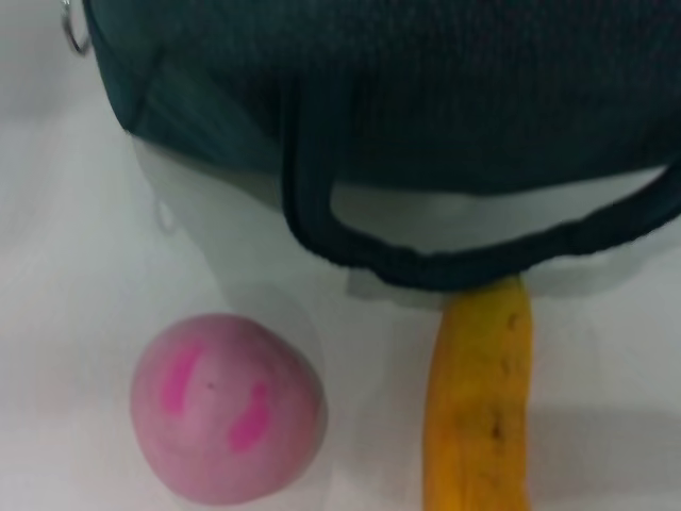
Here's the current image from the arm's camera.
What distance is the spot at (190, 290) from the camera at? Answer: 285mm
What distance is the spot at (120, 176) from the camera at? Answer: 303mm
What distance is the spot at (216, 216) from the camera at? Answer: 301mm
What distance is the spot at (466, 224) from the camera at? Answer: 312mm
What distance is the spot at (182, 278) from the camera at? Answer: 287mm
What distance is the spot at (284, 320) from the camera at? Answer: 285mm
